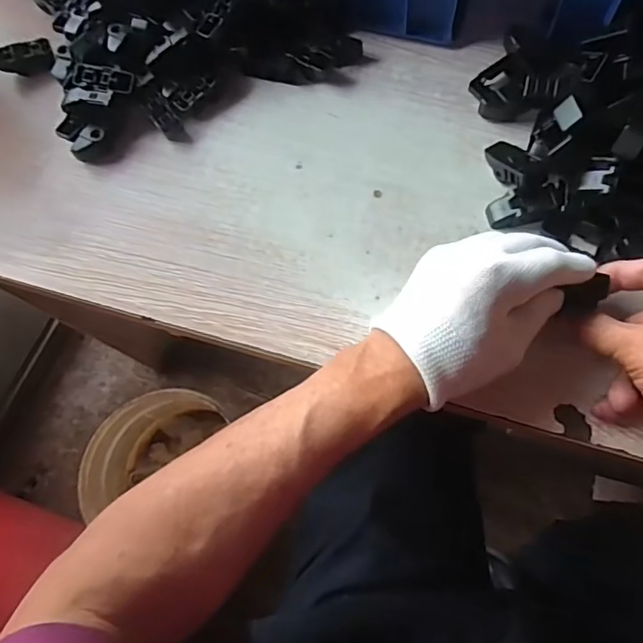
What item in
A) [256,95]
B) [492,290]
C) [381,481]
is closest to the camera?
[492,290]

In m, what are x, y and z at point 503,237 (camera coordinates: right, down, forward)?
(0.113, -0.053, 0.325)

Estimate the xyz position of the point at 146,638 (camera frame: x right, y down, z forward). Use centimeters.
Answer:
(-9.2, 16.8, 30.6)

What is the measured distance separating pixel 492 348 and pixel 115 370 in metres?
1.07

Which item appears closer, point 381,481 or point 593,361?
point 593,361

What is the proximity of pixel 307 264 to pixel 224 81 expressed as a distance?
170mm

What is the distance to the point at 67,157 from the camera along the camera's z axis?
0.45 metres

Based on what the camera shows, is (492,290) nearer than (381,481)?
Yes

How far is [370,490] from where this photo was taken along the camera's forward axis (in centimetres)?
52.2

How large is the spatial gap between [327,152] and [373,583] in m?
0.37

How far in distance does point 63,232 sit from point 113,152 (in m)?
0.07

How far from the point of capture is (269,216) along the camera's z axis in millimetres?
411

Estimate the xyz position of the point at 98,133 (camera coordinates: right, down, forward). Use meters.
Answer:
(-0.172, -0.148, 0.426)

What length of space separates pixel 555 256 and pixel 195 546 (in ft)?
0.84

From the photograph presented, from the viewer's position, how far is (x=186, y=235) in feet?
1.36

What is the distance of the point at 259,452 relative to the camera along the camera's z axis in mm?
316

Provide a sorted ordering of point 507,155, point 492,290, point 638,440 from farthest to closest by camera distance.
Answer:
point 507,155, point 638,440, point 492,290

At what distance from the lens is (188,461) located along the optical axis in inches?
12.95

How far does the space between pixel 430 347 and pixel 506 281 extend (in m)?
0.06

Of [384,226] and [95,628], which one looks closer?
[95,628]

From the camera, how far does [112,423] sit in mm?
906

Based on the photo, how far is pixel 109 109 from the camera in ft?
1.38

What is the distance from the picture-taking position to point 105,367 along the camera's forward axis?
3.978 ft
